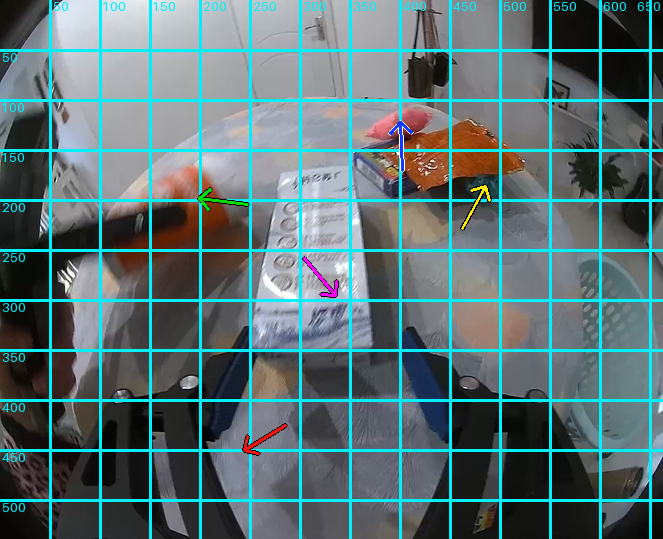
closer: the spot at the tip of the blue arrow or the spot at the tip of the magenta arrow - The spot at the tip of the magenta arrow.
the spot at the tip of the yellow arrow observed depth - 17.4 centimeters.
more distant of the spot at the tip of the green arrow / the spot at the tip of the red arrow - The spot at the tip of the green arrow.
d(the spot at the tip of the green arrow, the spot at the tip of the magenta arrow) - 12.4 centimeters.
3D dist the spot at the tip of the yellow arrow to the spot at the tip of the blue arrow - 9.8 centimeters.
